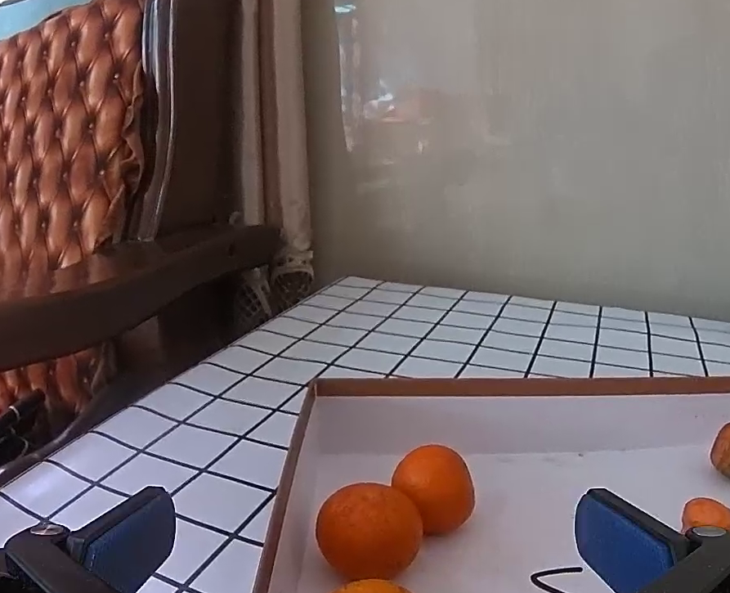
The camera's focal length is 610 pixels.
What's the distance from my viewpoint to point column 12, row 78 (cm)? Estimated at 65.5 cm.
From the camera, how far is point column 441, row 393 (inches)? The camera is 12.6 in from point column 441, row 393.
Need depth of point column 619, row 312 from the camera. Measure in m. Estimated at 0.572 m.
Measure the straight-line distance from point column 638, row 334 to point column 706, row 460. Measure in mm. Roughly 223 mm in a straight line.
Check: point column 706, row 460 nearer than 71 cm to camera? yep
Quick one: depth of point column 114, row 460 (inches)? The depth is 12.9 in.
